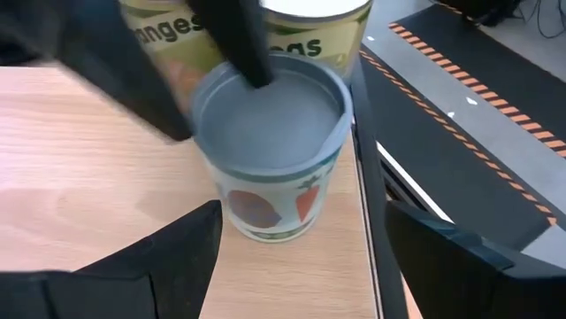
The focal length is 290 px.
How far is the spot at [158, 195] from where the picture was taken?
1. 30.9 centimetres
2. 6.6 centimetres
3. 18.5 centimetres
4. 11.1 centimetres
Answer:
3
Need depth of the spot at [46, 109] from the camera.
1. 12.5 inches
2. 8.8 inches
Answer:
2
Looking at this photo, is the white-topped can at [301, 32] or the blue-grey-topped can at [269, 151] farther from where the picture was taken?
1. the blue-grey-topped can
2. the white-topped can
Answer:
2
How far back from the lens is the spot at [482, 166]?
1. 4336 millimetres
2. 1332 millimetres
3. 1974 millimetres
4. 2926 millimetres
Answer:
2
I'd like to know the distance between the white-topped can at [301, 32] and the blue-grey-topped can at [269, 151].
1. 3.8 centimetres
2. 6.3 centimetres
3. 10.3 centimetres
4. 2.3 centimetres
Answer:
2
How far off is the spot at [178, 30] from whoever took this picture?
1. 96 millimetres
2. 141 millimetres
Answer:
2
